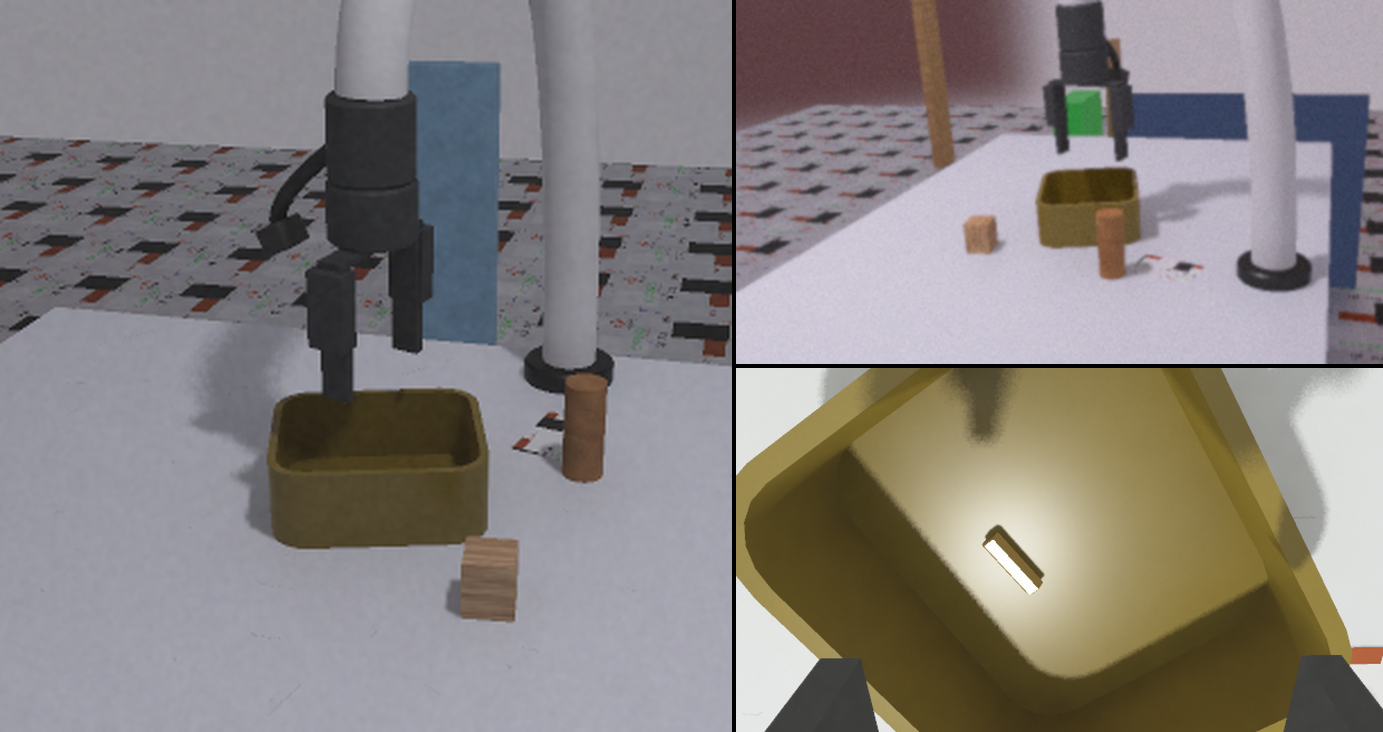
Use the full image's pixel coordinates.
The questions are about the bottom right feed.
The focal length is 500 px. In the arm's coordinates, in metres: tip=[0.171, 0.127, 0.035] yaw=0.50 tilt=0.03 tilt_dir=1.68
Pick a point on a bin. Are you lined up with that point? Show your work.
Bin: pixel (1090, 509)
Where the gripper would land: (1078, 530)
Offset right in the picture ≈ 0.005 m
Offset up in the picture ≈ 0.010 m
Picture right, in the arm's axes = (cos(yaw), sin(yaw)) = (cos(0.50), sin(0.50)) = (0.878, 0.479)
Picture up, in the arm's axes = (-sin(yaw), cos(yaw)) = (-0.479, 0.878)
Move = offset right · picture right + offset up · picture up = 0.005 · (0.878, 0.479) + 0.010 · (-0.479, 0.878) = (0.000, 0.011) m
Target = tip + move = (0.171, 0.127) + (0.000, 0.011) = (0.171, 0.138) m
Length of the move = √(0.000² + 0.011²) = 0.011 m
Lined up (within 0.02 m)? 0.011 < 0.02, so yes
